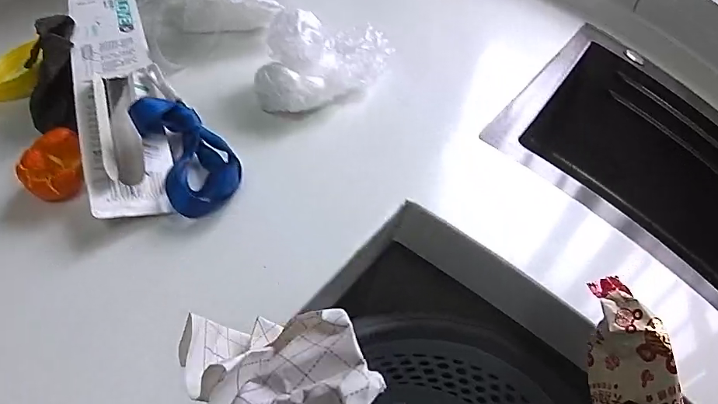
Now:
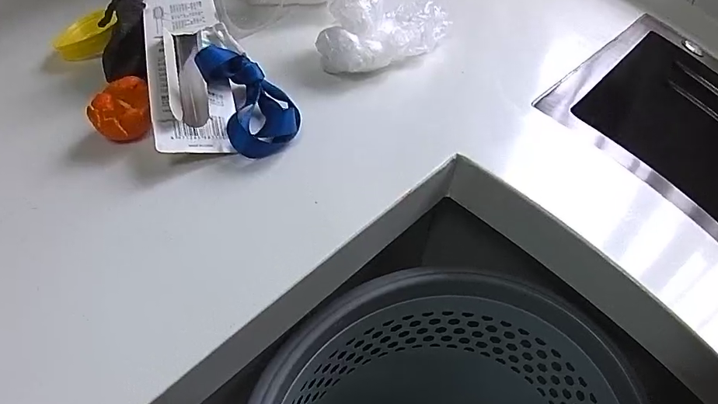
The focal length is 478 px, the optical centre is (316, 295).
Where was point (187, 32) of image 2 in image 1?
[118, 74]
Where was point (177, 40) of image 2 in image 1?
[108, 84]
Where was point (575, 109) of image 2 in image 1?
[522, 138]
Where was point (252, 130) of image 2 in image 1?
[192, 186]
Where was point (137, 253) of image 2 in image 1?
[82, 332]
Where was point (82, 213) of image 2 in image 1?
[19, 285]
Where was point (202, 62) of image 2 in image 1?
[136, 115]
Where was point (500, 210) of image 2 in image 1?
[451, 255]
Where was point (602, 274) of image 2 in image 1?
[556, 316]
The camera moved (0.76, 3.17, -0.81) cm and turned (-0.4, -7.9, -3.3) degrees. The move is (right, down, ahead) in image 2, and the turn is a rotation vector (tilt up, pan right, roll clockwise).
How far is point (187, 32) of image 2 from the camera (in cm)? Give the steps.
In image 1: (118, 74)
Lens distortion: too large to triangulate
Depth: about 28.0 cm
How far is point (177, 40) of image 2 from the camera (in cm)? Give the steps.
In image 1: (108, 84)
Lens distortion: too large to triangulate
Depth: about 27.8 cm
